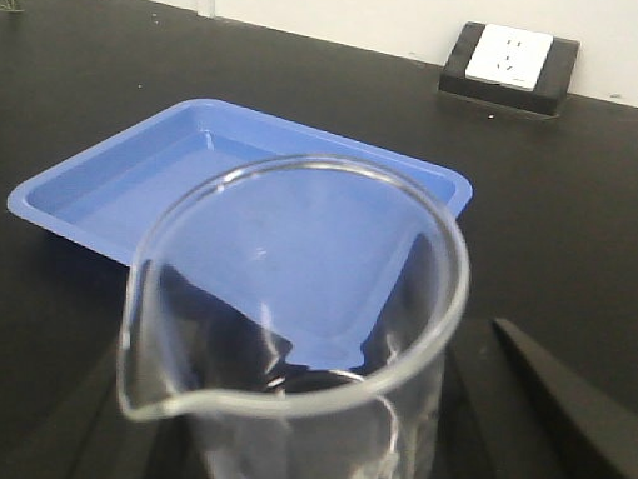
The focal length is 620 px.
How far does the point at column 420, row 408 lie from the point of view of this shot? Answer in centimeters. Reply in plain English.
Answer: Along the camera's viewing axis, the point at column 420, row 408 is 9.9 cm out.
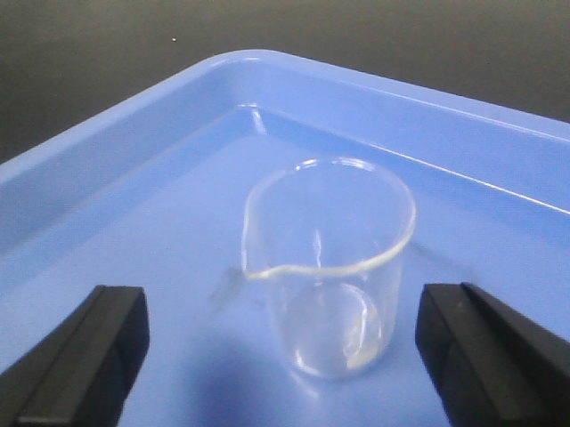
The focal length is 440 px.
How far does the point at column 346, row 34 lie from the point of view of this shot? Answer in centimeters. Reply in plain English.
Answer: Along the camera's viewing axis, the point at column 346, row 34 is 41.1 cm out.
